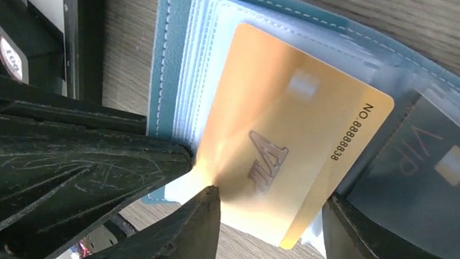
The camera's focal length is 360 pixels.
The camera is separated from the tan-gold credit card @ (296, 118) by 4.6 inches.
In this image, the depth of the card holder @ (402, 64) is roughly 4.3 inches.
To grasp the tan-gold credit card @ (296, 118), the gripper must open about 2.1 inches.
